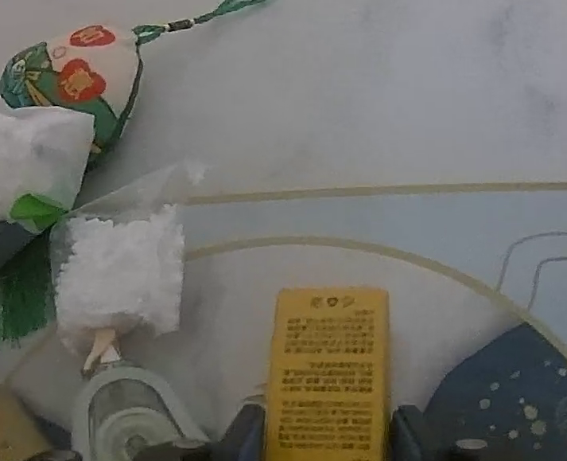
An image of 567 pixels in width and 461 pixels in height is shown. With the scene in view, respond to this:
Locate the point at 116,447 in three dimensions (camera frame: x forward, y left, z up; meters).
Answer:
(0.161, 0.050, -0.063)

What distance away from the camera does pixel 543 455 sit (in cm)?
15.3

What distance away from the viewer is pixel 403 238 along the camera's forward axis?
0.204 metres

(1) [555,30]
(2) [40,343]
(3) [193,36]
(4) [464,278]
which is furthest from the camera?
(3) [193,36]

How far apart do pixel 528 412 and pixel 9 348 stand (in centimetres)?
19.3

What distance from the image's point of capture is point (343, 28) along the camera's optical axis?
0.273m

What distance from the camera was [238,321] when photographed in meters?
0.201

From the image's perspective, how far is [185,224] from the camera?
228 mm

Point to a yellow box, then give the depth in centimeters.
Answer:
[328,415], 13.1 centimeters

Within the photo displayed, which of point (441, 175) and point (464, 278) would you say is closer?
point (464, 278)

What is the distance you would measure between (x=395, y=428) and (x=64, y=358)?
0.137m

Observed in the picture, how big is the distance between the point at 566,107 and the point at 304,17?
0.441 ft

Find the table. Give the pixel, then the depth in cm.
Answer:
(504, 25), 25.4 cm

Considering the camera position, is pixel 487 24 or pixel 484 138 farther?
pixel 487 24

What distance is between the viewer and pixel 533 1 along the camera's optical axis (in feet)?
0.851

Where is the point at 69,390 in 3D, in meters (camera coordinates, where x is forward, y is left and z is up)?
(0.201, 0.079, -0.057)

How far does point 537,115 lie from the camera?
221 mm

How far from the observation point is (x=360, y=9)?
27.8cm
